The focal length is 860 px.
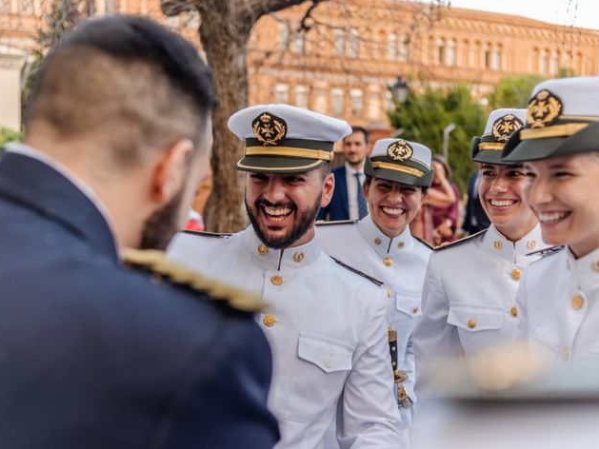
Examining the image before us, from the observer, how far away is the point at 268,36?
2495 cm

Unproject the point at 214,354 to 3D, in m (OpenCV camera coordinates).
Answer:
(-0.13, 0.19, 1.28)

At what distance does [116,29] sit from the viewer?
4.93 feet

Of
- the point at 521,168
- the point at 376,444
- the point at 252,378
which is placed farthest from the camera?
the point at 521,168

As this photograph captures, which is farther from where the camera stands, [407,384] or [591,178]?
[407,384]

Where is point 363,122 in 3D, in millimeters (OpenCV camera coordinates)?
(3564, -5719, 47933)

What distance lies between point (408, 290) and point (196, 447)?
3408 mm

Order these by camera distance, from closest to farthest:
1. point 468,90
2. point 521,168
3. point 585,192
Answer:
point 585,192, point 521,168, point 468,90

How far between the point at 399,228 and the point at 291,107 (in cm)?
139

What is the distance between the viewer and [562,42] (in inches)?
170

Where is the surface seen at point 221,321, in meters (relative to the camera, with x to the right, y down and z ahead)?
(-0.12, 0.15, 1.34)

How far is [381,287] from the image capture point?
332 cm

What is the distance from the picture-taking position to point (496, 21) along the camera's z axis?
4106 centimetres

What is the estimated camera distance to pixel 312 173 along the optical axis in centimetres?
341

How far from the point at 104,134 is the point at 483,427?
0.79 meters

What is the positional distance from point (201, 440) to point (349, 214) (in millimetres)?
5730

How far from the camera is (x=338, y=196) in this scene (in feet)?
23.2

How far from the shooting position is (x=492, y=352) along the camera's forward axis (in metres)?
1.08

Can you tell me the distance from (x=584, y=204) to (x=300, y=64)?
864 cm

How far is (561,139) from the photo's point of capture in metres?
2.30

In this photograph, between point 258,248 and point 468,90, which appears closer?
point 258,248

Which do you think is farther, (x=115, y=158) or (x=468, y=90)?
(x=468, y=90)

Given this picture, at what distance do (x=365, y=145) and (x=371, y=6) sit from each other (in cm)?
248
